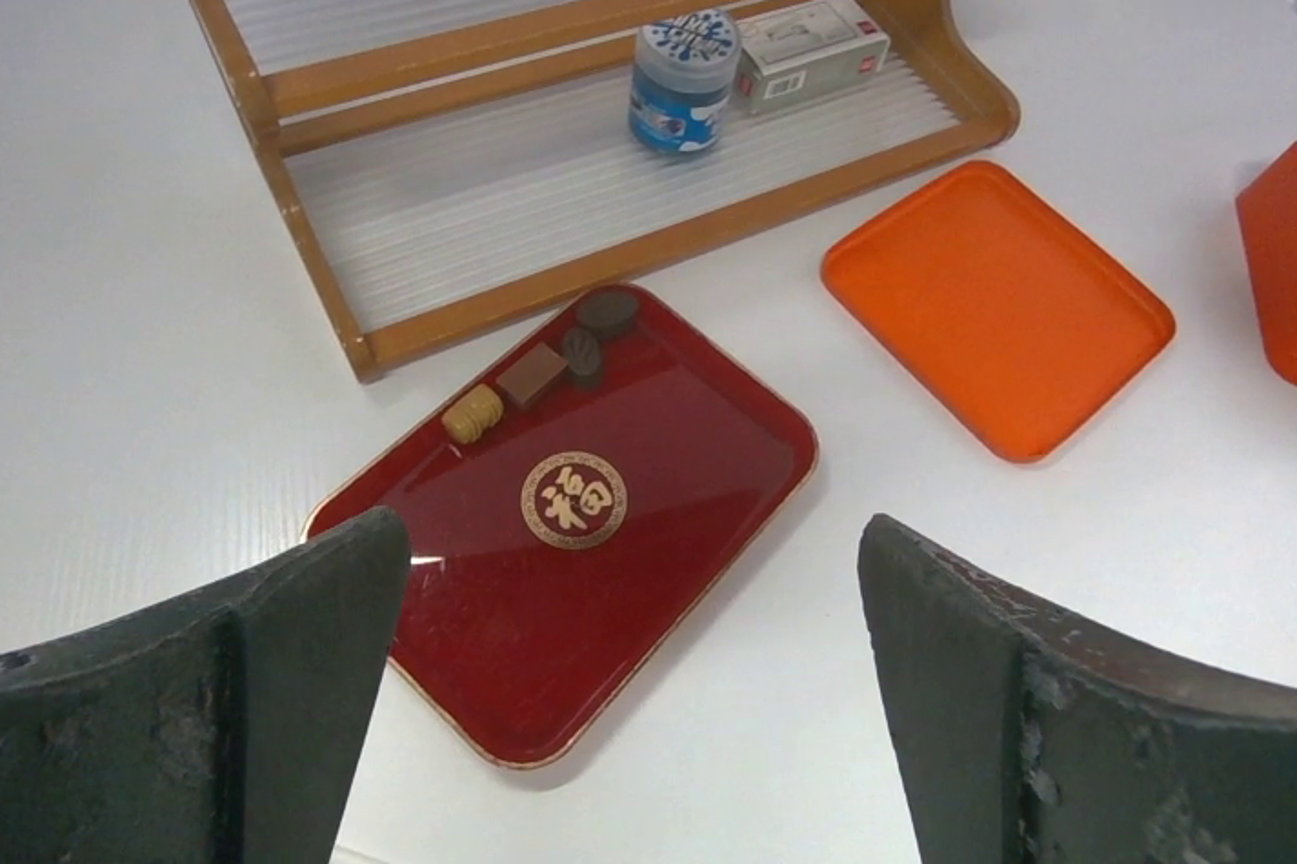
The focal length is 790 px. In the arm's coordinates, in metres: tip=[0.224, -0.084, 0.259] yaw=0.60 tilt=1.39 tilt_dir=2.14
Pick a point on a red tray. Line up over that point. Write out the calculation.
Red tray: at (537, 617)
Where the gripper would land: (573, 722)
Offset right in the picture ≈ -0.021 m
Offset up in the picture ≈ 0.049 m
Picture right, in the arm's axes = (cos(yaw), sin(yaw)) = (cos(0.60), sin(0.60)) = (0.825, 0.565)
Picture up, in the arm's axes = (-sin(yaw), cos(yaw)) = (-0.565, 0.825)
Move = offset right · picture right + offset up · picture up = -0.021 · (0.825, 0.565) + 0.049 · (-0.565, 0.825) = (-0.045, 0.029) m
New position = tip + move = (0.224, -0.084) + (-0.045, 0.029) = (0.179, -0.055) m
Length of the move = √((-0.045)² + 0.029²) = 0.054 m
Lined up before moving (within 0.02 m)? 0.054 ≥ 0.02, so no
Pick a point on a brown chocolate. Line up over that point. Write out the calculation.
Brown chocolate: at (526, 381)
Where the gripper would land: (573, 722)
Offset right in the picture ≈ -0.037 m
Offset up in the picture ≈ 0.176 m
Picture right, in the arm's axes = (cos(yaw), sin(yaw)) = (cos(0.60), sin(0.60)) = (0.825, 0.565)
Picture up, in the arm's axes = (-sin(yaw), cos(yaw)) = (-0.565, 0.825)
Move = offset right · picture right + offset up · picture up = -0.037 · (0.825, 0.565) + 0.176 · (-0.565, 0.825) = (-0.130, 0.124) m
New position = tip + move = (0.224, -0.084) + (-0.130, 0.124) = (0.094, 0.040) m
Length of the move = √((-0.130)² + 0.124²) = 0.180 m
Lined up before moving (within 0.02 m)? 0.180 ≥ 0.02, so no
